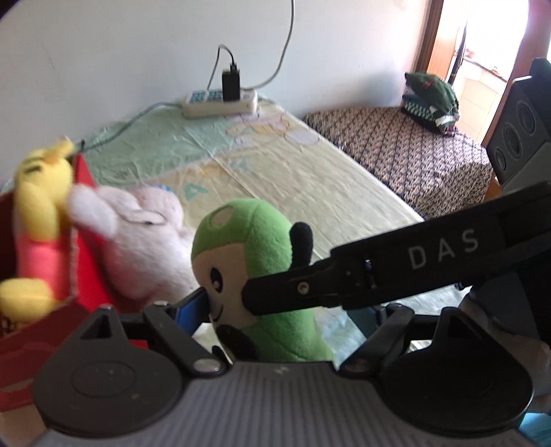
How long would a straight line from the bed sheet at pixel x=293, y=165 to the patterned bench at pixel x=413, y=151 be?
544 millimeters
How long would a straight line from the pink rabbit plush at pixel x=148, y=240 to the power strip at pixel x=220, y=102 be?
429 millimeters
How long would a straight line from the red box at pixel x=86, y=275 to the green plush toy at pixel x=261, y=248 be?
124 millimeters
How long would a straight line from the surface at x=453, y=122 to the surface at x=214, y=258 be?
1166 millimeters
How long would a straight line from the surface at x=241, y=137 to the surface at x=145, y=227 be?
332 millimeters
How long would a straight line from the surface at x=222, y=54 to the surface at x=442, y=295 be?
720 millimeters
